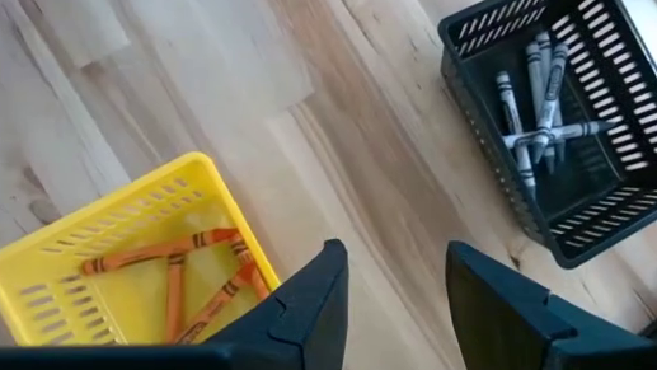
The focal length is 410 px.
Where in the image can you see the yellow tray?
(29, 268)

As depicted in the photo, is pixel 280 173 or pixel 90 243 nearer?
pixel 90 243

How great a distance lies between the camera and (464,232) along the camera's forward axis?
0.267 metres

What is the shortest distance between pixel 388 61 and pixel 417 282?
14.8 centimetres

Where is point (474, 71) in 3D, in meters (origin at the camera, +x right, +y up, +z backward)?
(0.100, 0.077, -0.274)

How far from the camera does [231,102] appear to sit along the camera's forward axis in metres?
0.270

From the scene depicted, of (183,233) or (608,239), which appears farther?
(183,233)

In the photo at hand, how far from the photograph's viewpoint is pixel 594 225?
23.6cm

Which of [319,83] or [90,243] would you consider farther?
[319,83]

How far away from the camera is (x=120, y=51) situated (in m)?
0.271

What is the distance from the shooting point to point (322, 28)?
277 millimetres

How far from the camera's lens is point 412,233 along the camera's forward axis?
0.872ft

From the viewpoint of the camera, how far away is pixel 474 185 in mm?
270

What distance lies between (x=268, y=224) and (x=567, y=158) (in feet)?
0.675

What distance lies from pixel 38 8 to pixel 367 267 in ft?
0.858

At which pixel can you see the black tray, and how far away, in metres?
[637, 169], 0.258 metres

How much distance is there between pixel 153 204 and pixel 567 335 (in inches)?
8.42

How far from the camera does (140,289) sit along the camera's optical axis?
25.5 centimetres

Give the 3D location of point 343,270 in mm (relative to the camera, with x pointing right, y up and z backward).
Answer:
(3, -18, -86)
